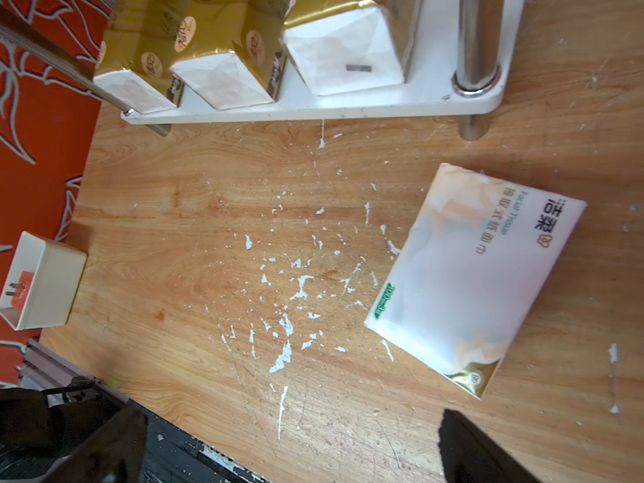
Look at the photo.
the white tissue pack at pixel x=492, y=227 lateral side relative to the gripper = right
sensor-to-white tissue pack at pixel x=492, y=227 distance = 0.202 metres
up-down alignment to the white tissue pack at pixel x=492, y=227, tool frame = up by 0.016 metres
